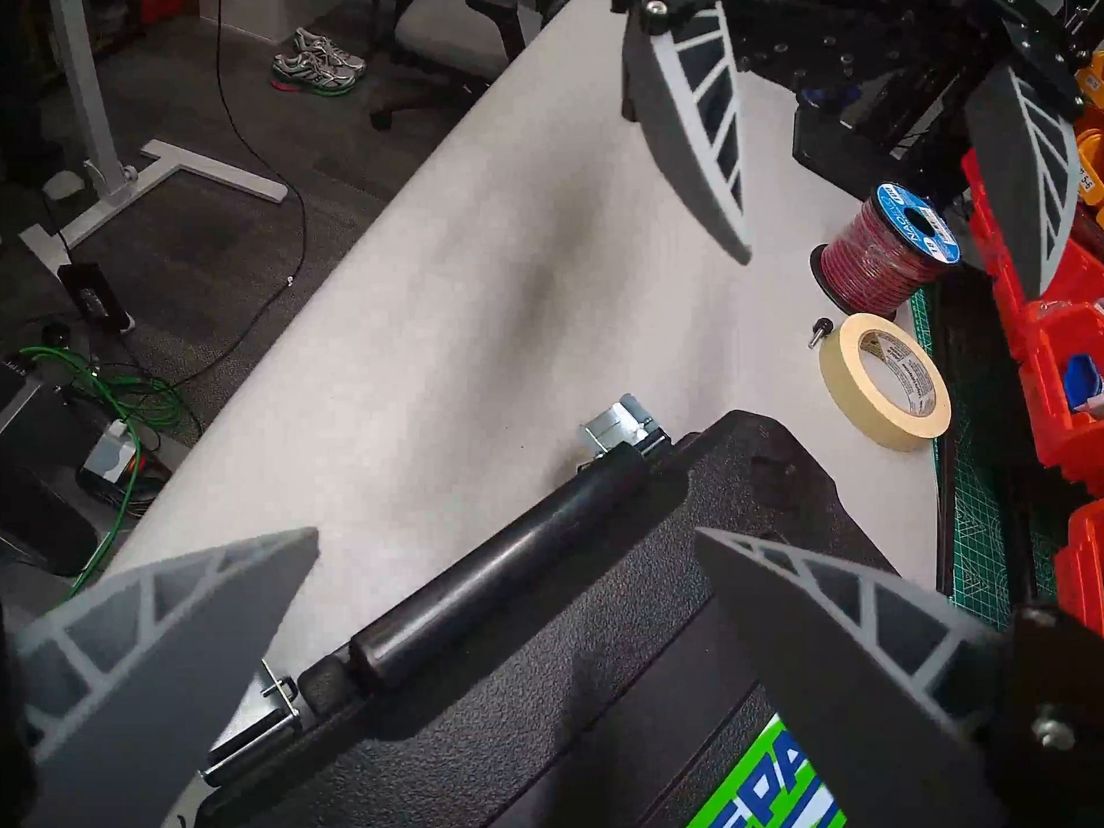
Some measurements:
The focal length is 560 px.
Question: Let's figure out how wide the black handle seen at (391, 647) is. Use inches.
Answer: around 0.7 inches

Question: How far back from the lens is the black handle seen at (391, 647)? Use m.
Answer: around 0.148 meters

